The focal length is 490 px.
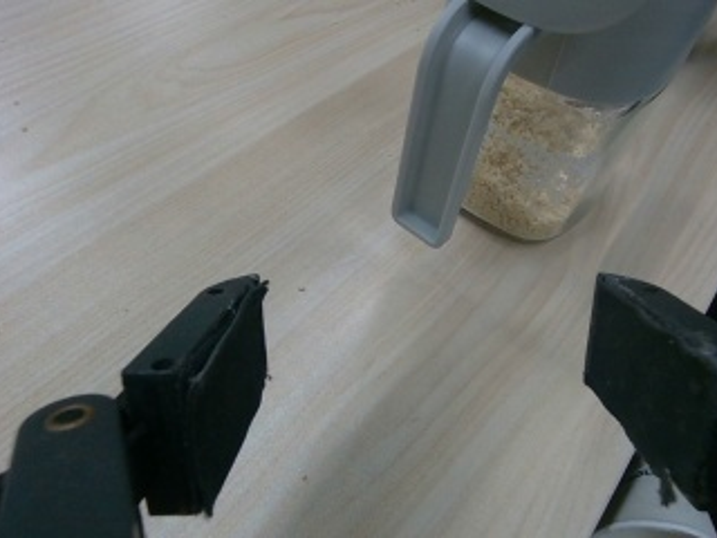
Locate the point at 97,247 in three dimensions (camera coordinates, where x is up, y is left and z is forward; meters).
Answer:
(0.008, 0.096, 0.186)

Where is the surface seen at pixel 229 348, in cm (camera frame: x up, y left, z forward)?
(-1.3, 2.1, 8.0)

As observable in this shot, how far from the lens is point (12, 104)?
229 millimetres

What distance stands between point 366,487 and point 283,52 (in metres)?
0.22

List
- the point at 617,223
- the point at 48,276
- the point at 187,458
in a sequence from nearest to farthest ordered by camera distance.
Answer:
1. the point at 187,458
2. the point at 48,276
3. the point at 617,223

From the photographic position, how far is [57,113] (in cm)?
22.7

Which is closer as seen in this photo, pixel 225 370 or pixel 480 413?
pixel 225 370

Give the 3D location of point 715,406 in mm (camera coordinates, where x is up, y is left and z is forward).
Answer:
(-19, -49, 64)

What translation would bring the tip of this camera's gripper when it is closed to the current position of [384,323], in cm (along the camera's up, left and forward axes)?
(-1.2, 0.8, 5.8)

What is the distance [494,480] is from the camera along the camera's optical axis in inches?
5.54

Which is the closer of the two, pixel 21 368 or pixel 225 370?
pixel 225 370

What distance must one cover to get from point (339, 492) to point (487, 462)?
1.76 inches

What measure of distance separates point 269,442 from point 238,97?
0.548 ft

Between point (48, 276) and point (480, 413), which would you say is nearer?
point (480, 413)

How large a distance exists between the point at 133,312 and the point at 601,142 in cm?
16.6

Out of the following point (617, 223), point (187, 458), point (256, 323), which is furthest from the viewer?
point (617, 223)

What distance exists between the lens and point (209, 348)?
75mm

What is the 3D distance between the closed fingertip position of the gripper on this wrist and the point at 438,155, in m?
0.05

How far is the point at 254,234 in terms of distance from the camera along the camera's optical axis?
19.2 cm

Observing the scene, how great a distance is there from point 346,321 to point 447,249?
0.05m

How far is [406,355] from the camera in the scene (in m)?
0.16

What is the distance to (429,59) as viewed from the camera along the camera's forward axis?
12.4cm

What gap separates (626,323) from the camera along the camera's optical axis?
8.4 centimetres

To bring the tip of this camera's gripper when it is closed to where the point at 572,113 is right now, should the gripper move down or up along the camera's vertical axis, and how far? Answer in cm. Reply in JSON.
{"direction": "up", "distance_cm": 5.5}

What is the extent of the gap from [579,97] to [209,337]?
11.9 cm

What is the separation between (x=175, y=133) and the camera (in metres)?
0.22

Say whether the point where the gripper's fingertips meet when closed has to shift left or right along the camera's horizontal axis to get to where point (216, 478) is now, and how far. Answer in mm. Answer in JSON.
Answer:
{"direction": "left", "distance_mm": 39}
